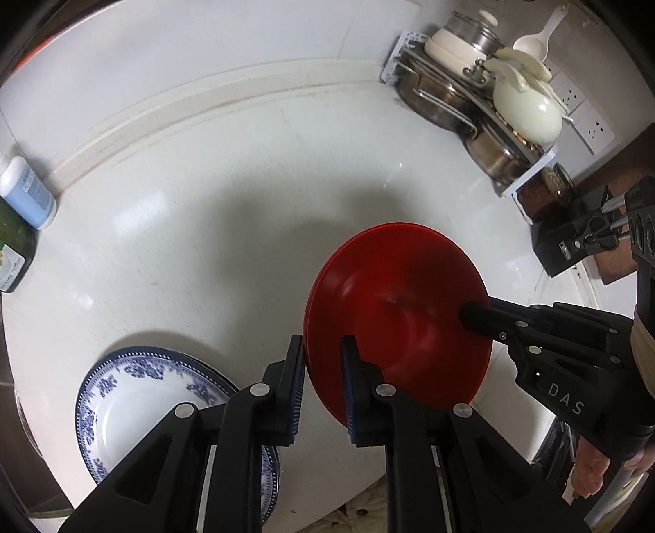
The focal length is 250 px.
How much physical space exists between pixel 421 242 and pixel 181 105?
0.388m

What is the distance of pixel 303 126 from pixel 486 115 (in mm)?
371

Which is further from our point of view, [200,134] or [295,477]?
[200,134]

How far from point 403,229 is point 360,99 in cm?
42.4

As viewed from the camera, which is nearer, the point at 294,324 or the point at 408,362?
the point at 408,362

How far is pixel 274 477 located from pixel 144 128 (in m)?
0.468

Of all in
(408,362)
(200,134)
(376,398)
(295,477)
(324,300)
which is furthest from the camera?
(200,134)

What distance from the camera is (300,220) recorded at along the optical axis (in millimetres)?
278

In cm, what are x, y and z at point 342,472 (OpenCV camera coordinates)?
(1.8, 19.3, 19.7)

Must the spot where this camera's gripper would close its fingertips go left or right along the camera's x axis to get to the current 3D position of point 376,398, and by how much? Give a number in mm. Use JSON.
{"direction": "right", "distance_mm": 17}

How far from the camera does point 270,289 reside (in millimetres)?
245

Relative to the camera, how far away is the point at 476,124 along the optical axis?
1.233ft

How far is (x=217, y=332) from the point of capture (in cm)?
22.0

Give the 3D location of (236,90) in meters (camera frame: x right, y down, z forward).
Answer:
(-0.142, -0.308, 0.307)

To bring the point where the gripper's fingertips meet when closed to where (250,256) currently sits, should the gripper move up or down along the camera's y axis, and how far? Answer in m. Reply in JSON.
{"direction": "up", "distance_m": 0.058}

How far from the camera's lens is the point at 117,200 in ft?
0.765

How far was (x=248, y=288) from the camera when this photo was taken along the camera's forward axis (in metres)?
0.240

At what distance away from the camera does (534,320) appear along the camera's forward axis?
10.5 centimetres

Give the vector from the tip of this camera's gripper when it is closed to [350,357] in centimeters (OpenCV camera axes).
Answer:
(1.1, -0.2, -3.0)

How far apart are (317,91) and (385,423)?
51.1cm

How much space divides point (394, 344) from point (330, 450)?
134 millimetres

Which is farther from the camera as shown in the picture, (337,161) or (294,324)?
(337,161)

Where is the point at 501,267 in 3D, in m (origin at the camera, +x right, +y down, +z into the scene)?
(0.289, -0.019, 0.336)

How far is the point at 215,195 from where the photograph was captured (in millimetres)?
265

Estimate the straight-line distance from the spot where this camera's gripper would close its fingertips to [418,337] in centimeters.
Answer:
7.6

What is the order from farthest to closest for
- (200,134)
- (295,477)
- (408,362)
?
1. (200,134)
2. (295,477)
3. (408,362)

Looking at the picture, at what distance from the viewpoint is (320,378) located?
0.118 metres
